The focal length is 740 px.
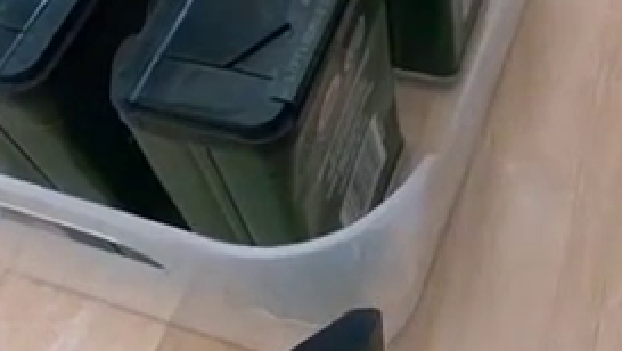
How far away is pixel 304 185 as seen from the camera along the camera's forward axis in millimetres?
129

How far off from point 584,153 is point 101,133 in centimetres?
12.7

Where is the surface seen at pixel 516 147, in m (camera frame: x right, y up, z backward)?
(0.058, 0.008, -0.204)

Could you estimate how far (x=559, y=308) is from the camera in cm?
17.7

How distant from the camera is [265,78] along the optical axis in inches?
4.66

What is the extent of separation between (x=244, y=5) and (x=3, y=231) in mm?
93

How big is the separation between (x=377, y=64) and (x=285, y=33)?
3.8 cm

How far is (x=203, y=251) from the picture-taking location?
0.112m

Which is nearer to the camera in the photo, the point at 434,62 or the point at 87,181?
the point at 87,181

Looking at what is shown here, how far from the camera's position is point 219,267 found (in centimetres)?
11.8

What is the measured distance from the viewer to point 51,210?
12.2 cm

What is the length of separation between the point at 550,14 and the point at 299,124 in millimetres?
141

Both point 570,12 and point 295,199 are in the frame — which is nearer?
point 295,199

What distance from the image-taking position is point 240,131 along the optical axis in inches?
4.56

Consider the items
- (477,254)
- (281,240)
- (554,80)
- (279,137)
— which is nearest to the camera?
(279,137)

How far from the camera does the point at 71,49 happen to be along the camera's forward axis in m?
0.132

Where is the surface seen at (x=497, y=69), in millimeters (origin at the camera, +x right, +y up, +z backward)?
(57, 32, -219)

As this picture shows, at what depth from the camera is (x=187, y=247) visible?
0.113m

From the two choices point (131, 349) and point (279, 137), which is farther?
point (131, 349)

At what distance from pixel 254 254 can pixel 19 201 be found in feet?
0.135

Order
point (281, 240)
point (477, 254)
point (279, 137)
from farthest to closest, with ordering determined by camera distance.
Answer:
point (477, 254), point (281, 240), point (279, 137)

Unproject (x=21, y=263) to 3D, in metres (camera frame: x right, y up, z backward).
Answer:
(-0.074, -0.023, -0.208)

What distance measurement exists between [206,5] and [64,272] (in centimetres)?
10.2
